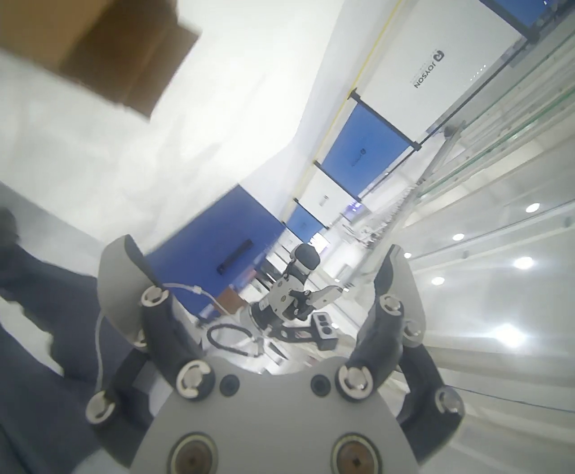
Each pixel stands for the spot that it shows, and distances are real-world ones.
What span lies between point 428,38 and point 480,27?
0.475m

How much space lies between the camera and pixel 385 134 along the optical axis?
2.989 metres

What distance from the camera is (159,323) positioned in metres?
0.073

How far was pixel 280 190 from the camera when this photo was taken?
4.085 metres

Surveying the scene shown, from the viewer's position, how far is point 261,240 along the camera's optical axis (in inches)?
28.33

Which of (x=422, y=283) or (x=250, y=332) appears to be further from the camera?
(x=422, y=283)

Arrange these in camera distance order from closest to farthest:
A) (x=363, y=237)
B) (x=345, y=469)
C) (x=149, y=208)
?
(x=345, y=469), (x=149, y=208), (x=363, y=237)

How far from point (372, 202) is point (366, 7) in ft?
16.787

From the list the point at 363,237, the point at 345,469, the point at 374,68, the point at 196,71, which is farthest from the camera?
the point at 363,237

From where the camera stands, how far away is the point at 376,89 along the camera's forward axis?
106.66 inches

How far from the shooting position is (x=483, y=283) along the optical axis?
4.273 metres

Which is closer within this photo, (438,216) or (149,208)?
(149,208)

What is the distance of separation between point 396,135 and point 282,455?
3.567 metres

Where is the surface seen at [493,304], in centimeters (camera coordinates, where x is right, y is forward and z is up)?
(443.4, 417.9, -139.4)

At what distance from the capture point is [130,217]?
1.250ft

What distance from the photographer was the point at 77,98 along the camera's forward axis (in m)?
0.192

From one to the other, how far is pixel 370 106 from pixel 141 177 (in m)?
3.414

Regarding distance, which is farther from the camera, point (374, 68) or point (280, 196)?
point (280, 196)

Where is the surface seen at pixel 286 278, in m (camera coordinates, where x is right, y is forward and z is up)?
(0.013, 0.383, -0.074)

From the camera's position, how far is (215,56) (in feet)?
0.917

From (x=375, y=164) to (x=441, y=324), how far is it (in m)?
4.725

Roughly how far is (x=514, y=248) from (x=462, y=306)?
70.43 inches

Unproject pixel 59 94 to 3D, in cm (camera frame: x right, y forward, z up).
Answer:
(-20.2, 17.7, 13.0)
